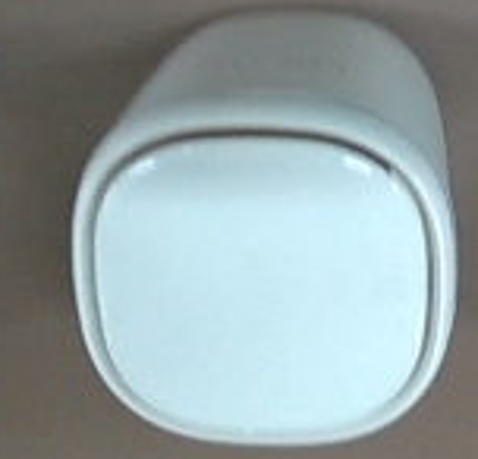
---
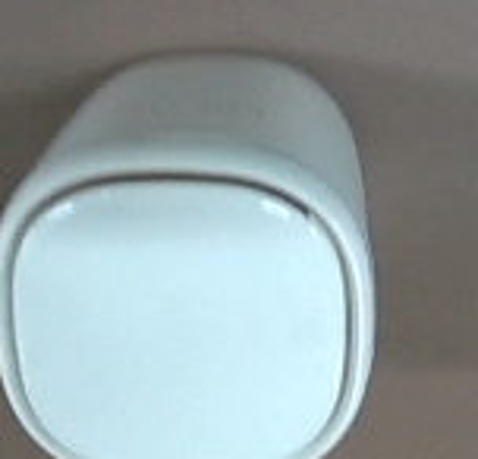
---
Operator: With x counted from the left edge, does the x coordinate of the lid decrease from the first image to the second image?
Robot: yes
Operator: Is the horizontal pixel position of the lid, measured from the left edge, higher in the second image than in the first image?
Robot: no
